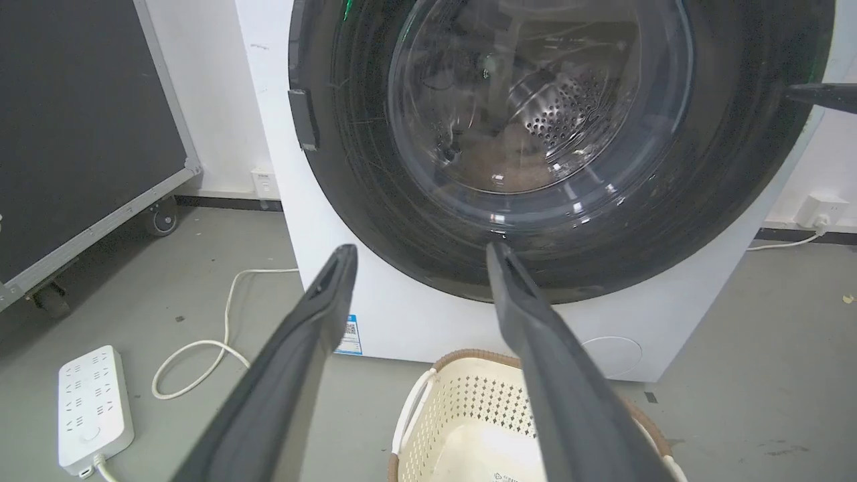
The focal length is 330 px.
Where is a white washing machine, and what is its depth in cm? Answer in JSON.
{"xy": [578, 129], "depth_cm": 38.4}
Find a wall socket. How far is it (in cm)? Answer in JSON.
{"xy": [263, 176], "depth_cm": 104.5}
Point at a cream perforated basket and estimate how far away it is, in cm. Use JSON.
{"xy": [465, 427], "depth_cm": 52.4}
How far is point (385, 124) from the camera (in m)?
0.38
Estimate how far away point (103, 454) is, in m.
0.48
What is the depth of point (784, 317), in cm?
70.9
